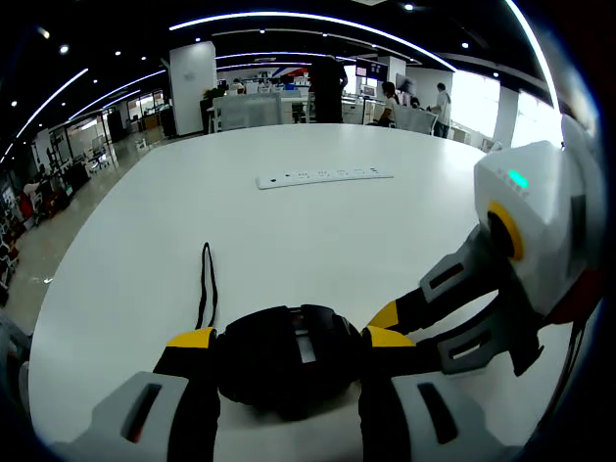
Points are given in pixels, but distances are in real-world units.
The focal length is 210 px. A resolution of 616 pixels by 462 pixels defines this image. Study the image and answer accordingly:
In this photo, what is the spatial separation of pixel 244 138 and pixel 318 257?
599mm

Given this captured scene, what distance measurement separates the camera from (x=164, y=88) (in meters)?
3.48

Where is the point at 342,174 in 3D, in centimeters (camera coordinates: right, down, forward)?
(7.2, -11.7, 41.8)

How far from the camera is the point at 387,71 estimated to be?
2.70 meters

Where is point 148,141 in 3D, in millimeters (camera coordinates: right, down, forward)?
(-3958, -2299, 3691)

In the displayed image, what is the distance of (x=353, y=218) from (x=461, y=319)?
20.6 cm

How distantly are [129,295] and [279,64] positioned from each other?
6830 millimetres

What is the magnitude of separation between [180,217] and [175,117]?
5.31 metres

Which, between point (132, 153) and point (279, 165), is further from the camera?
point (132, 153)

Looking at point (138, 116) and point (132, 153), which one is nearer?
point (132, 153)

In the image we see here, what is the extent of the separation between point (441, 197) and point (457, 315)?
0.972ft

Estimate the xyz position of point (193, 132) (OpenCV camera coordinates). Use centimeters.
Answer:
(-276.7, -244.0, 410.3)

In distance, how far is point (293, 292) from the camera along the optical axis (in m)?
0.20

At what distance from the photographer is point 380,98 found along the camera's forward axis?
3.02 metres

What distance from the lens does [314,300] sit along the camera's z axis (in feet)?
0.63

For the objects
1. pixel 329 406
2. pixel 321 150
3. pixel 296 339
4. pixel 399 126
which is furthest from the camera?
pixel 399 126

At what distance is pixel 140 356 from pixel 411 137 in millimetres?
1182

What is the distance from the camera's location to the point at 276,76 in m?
4.64

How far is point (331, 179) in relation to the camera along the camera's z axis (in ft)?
1.30

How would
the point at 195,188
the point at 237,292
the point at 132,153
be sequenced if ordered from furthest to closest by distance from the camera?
the point at 132,153 → the point at 195,188 → the point at 237,292

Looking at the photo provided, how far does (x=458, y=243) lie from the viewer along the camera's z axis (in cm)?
26.9

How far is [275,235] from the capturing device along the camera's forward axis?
0.26m

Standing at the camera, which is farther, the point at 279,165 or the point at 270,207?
the point at 279,165
